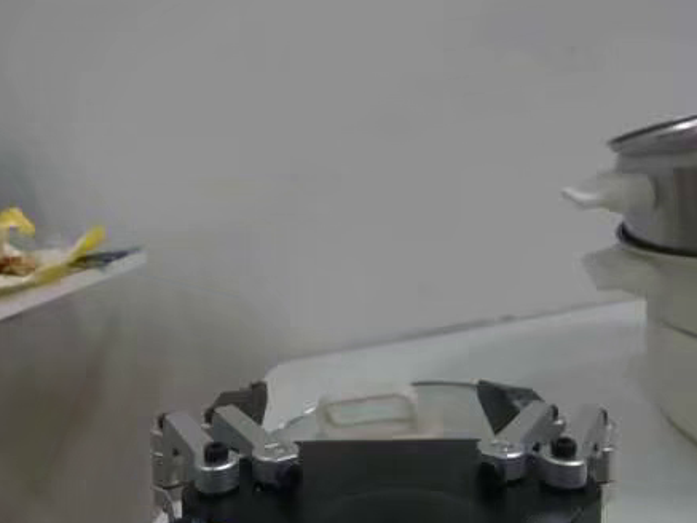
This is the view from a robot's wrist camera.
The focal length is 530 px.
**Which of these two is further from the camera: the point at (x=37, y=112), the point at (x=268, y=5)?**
point at (x=37, y=112)

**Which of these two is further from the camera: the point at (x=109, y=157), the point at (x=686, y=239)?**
point at (x=109, y=157)

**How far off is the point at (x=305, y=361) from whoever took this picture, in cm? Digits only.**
75.6

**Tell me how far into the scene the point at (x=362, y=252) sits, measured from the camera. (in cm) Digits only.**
74.1

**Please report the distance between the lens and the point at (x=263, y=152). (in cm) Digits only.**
74.0

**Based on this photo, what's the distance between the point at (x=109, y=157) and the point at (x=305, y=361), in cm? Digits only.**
42.8

